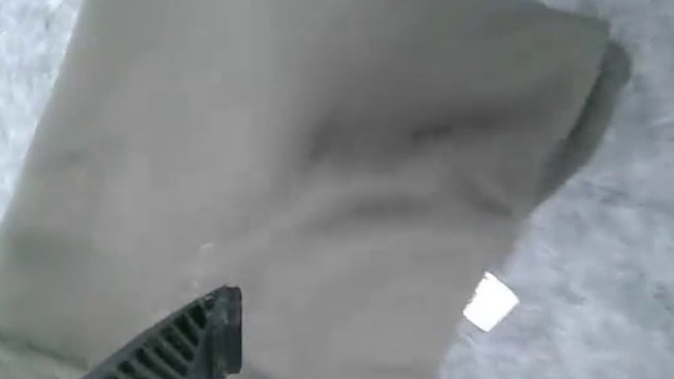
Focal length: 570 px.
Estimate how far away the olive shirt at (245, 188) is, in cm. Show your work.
Physical span ≈ 15.9 cm
Edges: (45, 113), (478, 277)
Span in pixels = √((478 - 45)² + (277 - 113)²) = 463 px
Depth = focal length × physical span / span in pixels = 570 × 15.9 / 463 = 19.6 cm
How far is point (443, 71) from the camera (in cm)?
16.6
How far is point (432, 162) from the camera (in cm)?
17.8
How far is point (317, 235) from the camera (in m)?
0.190
